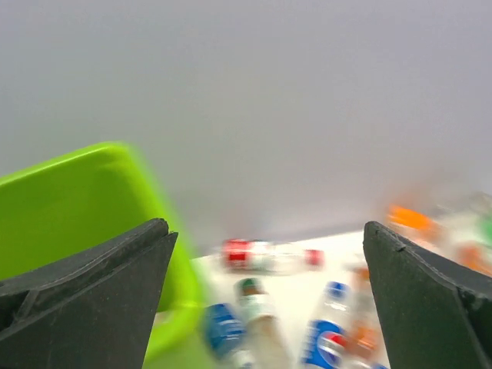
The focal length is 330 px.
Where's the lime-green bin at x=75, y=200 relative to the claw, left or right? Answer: left
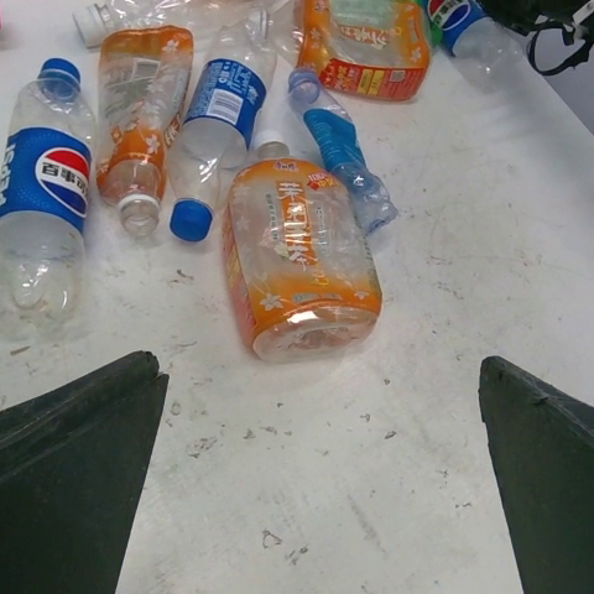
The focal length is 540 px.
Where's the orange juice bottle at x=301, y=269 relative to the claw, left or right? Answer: left
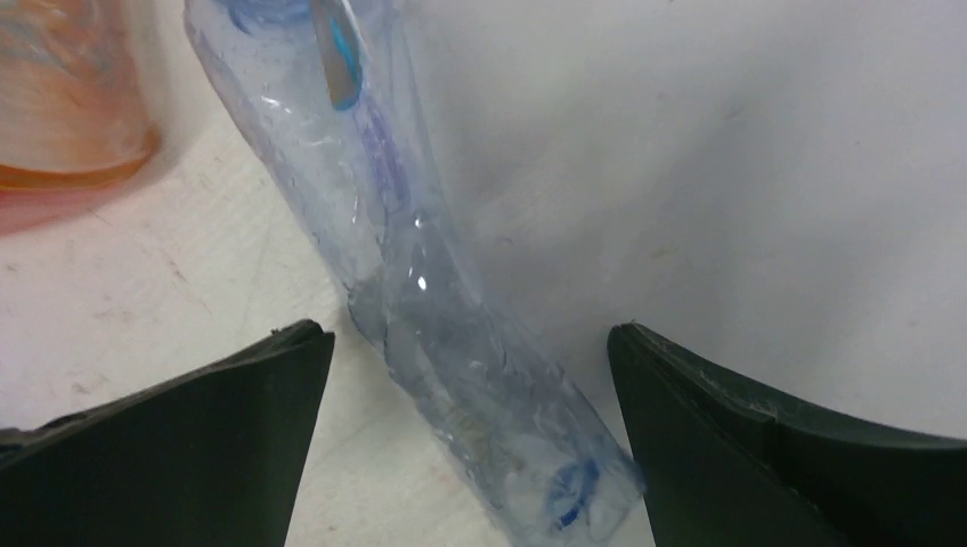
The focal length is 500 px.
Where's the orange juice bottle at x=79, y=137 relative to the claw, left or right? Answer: left
